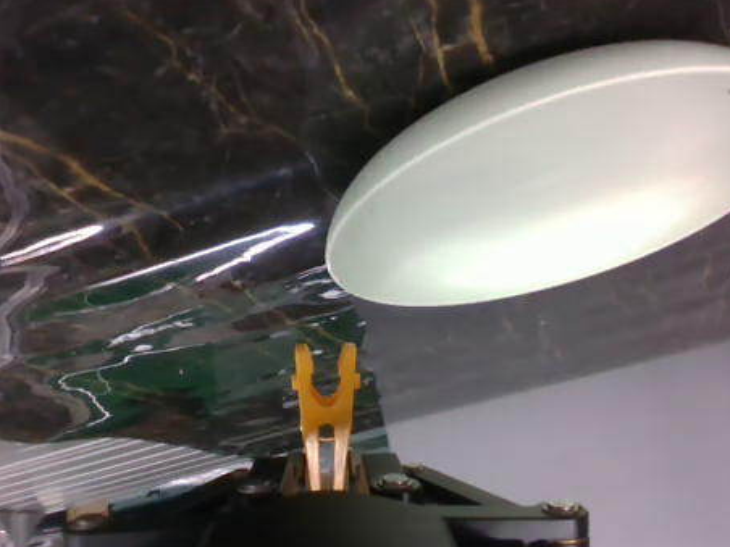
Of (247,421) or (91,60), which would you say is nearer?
(91,60)

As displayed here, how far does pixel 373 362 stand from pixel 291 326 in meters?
0.150

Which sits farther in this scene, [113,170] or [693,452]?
[693,452]

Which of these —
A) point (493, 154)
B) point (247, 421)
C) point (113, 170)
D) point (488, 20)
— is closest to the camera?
point (488, 20)

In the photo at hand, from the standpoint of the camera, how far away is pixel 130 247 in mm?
324

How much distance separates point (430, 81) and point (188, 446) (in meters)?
0.615

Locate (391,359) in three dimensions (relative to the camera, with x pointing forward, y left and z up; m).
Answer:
(0.606, -0.022, -0.071)

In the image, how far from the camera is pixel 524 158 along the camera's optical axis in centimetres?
31.9

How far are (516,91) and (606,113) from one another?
8.5cm

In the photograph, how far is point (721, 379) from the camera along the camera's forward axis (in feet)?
3.054

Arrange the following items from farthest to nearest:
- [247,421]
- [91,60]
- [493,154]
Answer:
[247,421], [493,154], [91,60]

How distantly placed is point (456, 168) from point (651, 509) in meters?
0.767

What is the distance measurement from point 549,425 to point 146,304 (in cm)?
70.6

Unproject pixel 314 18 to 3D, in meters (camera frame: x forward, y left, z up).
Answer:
(0.213, 0.015, 0.075)

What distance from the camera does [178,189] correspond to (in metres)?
0.286

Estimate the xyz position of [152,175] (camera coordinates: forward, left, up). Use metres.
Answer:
(0.273, 0.080, 0.037)

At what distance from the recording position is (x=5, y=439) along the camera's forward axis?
0.588m

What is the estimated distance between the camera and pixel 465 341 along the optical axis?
59.8 centimetres

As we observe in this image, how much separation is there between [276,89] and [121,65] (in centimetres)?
5.0

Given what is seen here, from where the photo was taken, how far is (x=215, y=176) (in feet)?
0.927

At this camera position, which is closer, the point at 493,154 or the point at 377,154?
the point at 377,154

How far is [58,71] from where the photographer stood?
211mm

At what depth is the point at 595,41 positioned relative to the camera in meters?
0.254
